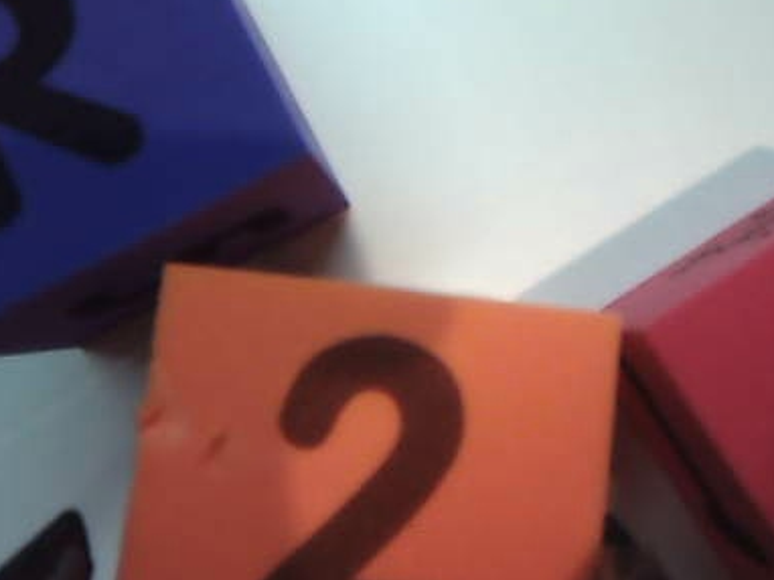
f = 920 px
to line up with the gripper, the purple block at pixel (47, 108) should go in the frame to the right.
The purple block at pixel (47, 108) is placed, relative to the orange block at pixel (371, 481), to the left in this shot.
